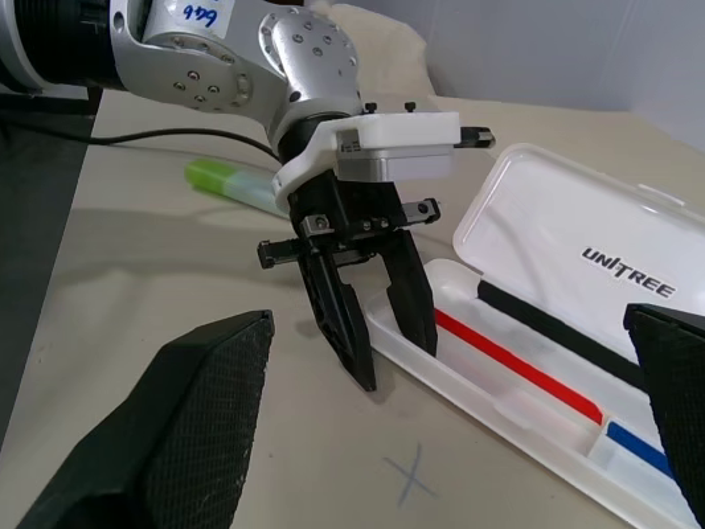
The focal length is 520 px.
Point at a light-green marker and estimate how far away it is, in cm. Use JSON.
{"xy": [229, 180], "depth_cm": 37.4}
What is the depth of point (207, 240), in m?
0.334
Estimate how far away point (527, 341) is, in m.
0.306
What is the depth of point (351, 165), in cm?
21.8
